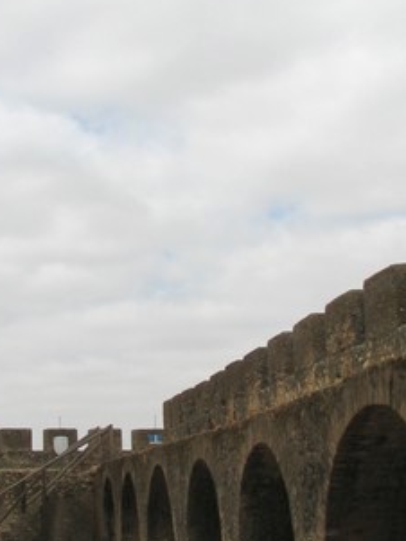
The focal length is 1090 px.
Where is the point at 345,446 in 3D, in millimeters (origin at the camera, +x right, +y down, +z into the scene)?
(1182, 1462, 9060)

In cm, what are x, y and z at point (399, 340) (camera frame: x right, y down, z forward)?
(145, 52, 811)

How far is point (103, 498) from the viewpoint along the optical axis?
78.3 ft

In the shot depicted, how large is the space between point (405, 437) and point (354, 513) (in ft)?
2.98

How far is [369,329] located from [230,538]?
4960mm

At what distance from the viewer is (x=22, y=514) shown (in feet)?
78.2

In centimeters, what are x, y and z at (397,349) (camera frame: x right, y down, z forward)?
(145, 59, 815)

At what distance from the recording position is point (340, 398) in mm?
8969

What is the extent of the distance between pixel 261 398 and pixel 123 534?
1055 cm

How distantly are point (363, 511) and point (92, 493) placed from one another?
16.4 metres

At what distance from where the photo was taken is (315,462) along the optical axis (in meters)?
9.70

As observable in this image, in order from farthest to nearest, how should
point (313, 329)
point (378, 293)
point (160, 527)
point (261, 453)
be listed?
1. point (160, 527)
2. point (261, 453)
3. point (313, 329)
4. point (378, 293)

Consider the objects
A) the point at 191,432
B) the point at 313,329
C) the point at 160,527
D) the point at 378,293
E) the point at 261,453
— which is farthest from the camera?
the point at 160,527

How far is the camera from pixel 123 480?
21.3 meters

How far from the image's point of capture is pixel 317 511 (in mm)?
9669

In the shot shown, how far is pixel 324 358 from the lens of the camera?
32.4ft

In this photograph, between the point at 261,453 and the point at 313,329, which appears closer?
the point at 313,329

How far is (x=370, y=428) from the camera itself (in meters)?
8.83

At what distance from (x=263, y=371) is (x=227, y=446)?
1431 mm

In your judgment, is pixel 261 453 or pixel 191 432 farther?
pixel 191 432

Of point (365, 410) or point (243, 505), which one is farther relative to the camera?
point (243, 505)

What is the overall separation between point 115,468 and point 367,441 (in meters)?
13.8

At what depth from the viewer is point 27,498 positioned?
79.1 ft
